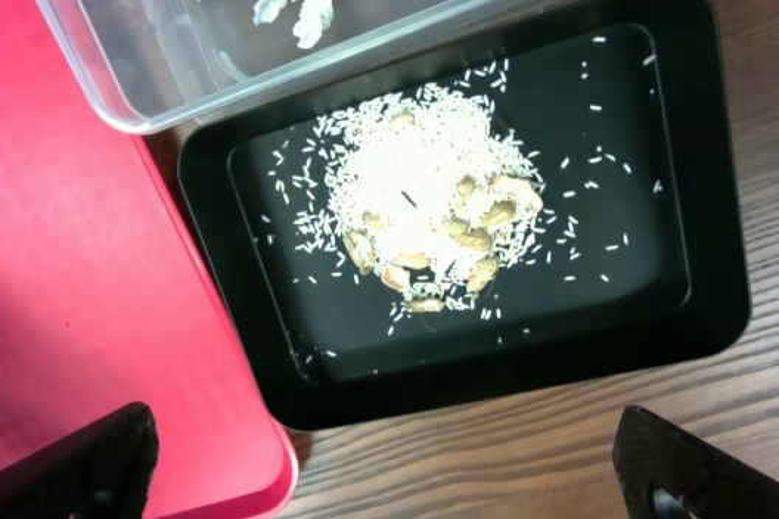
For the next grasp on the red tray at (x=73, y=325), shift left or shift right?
It's left for the red tray at (x=73, y=325).
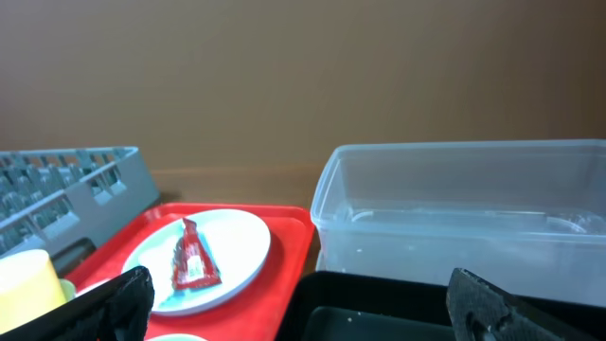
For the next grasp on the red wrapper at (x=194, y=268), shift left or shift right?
It's left for the red wrapper at (x=194, y=268).
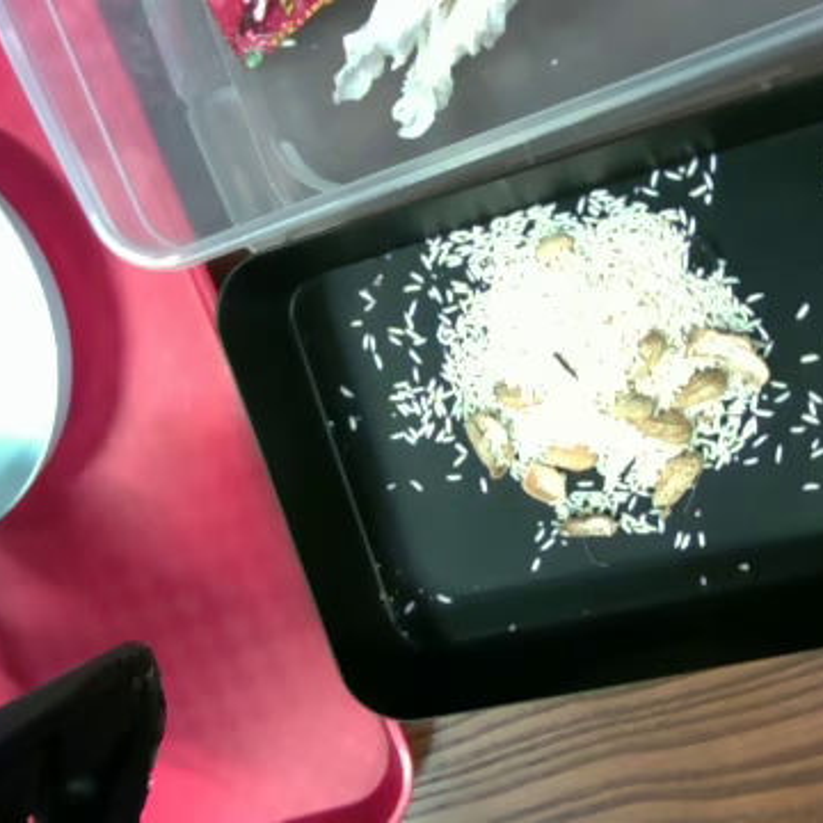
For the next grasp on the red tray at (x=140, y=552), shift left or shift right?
It's left for the red tray at (x=140, y=552).
